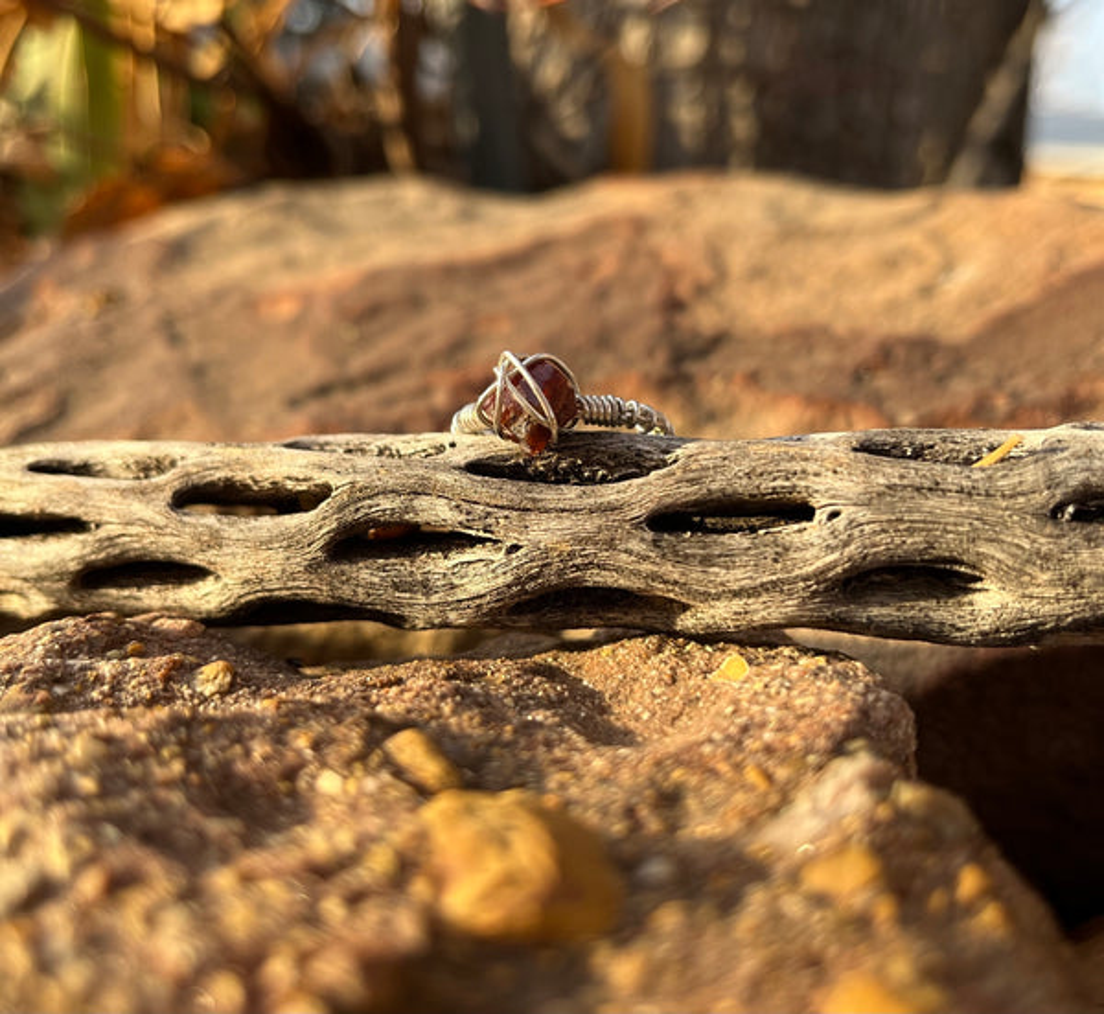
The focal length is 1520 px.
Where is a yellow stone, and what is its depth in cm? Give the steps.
Location: (517, 869)
Opposite edges: (422, 823), (619, 911)
Apparent span = sqrt((619 - 422)**2 + (911 - 823)**2) = 216 px
Physical span ~ 1.6 cm
Depth = focal length * physical span / apparent span = 1520 * 1.6 / 216 = 11.3 cm
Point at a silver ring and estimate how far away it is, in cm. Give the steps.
Location: (547, 405)
Opposite edges: (464, 405), (667, 418)
Apparent span = sqrt((667 - 464)**2 + (418 - 405)**2) = 203 px
Physical span ~ 2.0 cm
Depth = focal length * physical span / apparent span = 1520 * 2.0 / 203 = 15.0 cm
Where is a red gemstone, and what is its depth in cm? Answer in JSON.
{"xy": [532, 411], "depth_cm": 14.6}
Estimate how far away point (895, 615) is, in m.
0.145
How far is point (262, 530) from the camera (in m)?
0.155
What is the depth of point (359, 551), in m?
0.156
